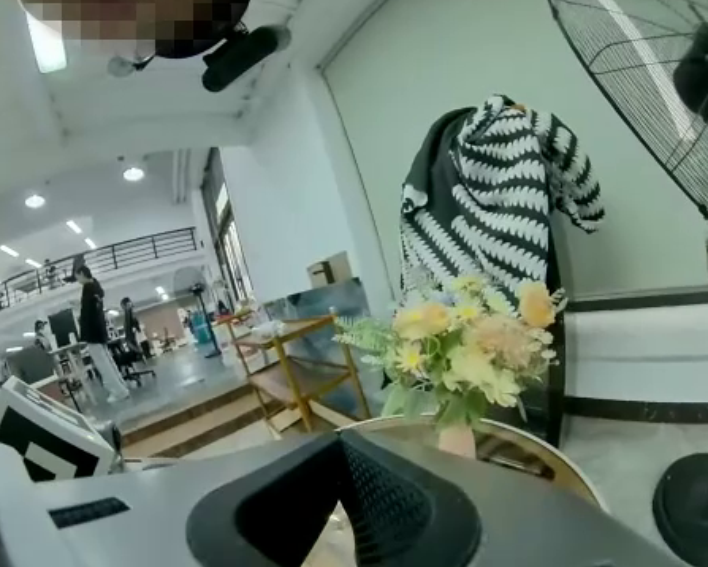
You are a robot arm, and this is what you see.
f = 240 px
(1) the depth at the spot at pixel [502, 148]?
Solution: 491 millimetres
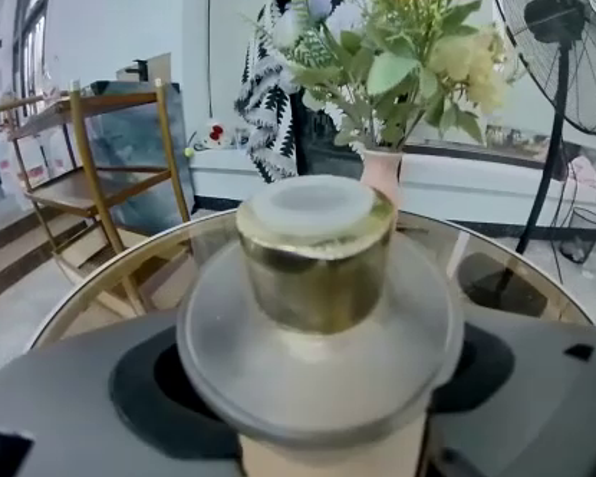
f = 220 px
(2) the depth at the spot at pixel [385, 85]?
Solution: 99 millimetres
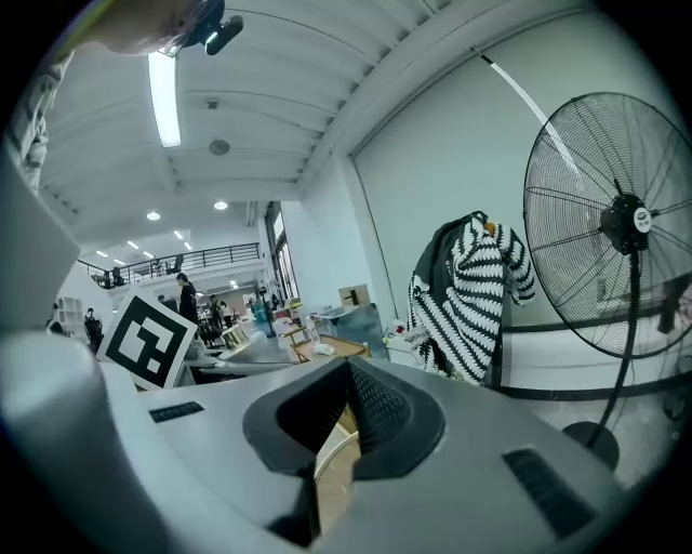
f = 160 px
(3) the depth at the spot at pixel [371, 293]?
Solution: 1666 millimetres
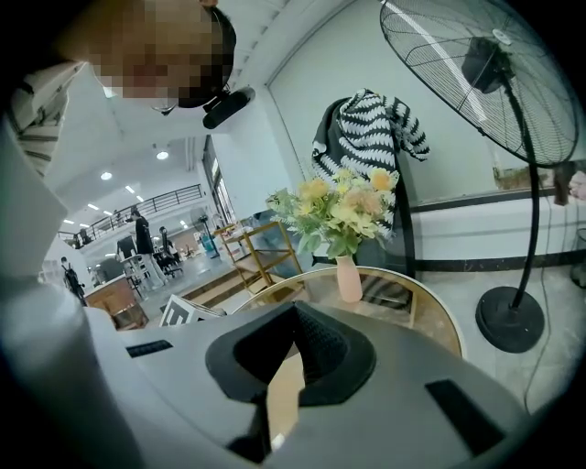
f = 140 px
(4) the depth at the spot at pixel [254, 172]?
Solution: 1998 millimetres
